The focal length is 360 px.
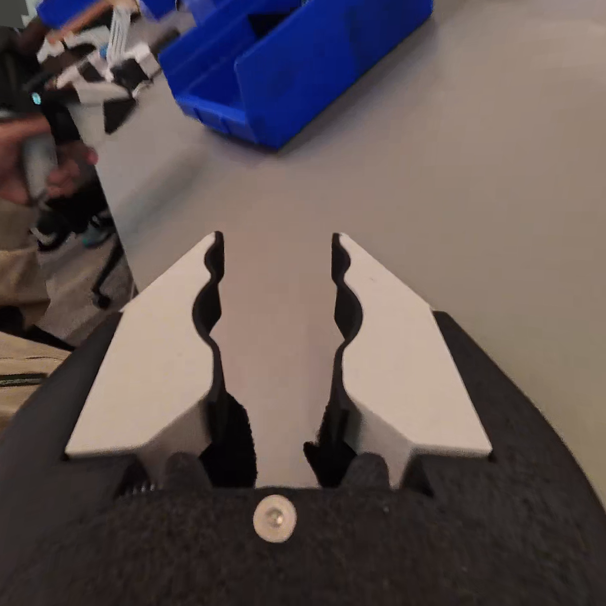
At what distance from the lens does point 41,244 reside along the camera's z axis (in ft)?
3.73

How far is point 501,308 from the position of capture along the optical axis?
0.21 m

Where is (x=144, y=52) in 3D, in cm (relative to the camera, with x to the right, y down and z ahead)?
(-48.5, -76.5, 98.7)

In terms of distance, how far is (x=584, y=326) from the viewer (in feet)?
0.63

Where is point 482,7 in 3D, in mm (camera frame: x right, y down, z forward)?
(199, -333, 385)

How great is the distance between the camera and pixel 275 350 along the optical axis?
0.820 ft

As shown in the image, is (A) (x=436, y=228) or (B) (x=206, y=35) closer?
(A) (x=436, y=228)

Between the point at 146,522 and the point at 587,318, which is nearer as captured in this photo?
the point at 146,522

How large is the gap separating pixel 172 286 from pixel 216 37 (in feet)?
1.67

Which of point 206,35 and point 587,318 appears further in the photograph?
point 206,35

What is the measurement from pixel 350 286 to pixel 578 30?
0.38 meters

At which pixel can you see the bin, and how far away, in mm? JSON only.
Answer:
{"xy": [339, 40], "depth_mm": 354}

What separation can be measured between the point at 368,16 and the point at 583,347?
37.7cm

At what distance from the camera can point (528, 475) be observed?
63 mm

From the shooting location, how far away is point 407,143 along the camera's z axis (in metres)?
0.31

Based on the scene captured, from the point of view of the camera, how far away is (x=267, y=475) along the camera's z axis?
209 mm

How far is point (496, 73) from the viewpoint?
0.32 m

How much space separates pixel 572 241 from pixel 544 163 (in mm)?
70
